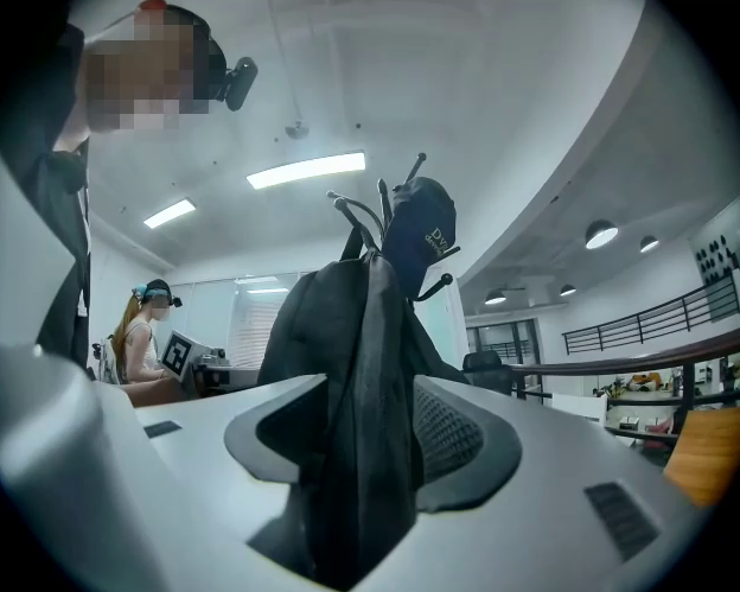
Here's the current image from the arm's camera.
How far back from the lens is pixel (346, 164)? Roughly is fine. Tell me briefly.
The depth of pixel (346, 164) is 1.4 m.

What is the distance between the camera and pixel (211, 304)? Roughly is fine. Tell me briefly.
Looking through the camera, pixel (211, 304) is about 2.4 m away.

distance from camera to pixel (333, 163)? Roughly is fine. Tell me briefly.
Pixel (333, 163) sits 1.4 m from the camera.

Could you tell me how far apart pixel (333, 163) and pixel (211, 304) really are? Roughly is fine. Tell me briefly.
The straight-line distance between pixel (333, 163) and pixel (211, 304) is 2.8 m.

What's the distance to pixel (410, 215) from the camera position? Roughly is fine. Tell me briefly.
The distance from the camera to pixel (410, 215) is 0.3 m.

